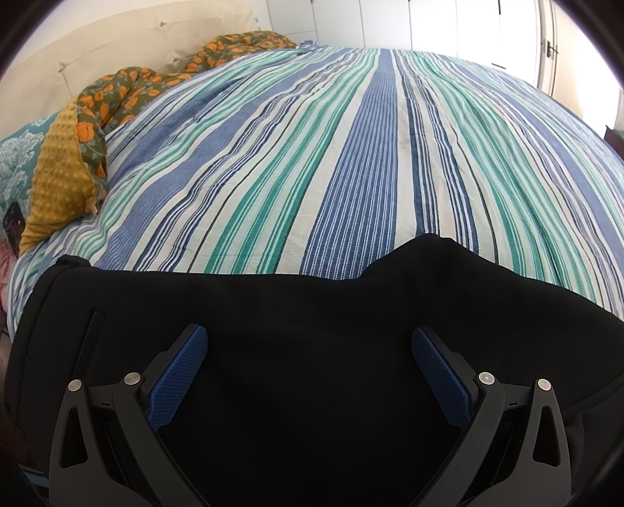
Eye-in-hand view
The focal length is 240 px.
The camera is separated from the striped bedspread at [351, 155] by 19.1 cm.
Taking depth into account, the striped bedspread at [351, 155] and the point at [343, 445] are 19.9 cm apart.
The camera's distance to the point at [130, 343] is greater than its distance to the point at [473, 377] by 3.5 cm.
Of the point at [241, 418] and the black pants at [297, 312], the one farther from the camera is the black pants at [297, 312].
